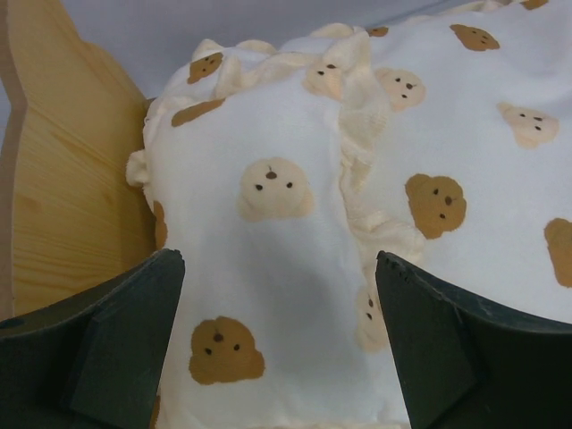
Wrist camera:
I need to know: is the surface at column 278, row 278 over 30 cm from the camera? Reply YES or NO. NO.
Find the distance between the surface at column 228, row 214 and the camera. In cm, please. ~17.5 cm.
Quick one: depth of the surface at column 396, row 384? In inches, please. ~6.8 in.
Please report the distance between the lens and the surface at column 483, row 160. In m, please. ~0.209 m.
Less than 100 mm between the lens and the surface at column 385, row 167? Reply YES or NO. NO.
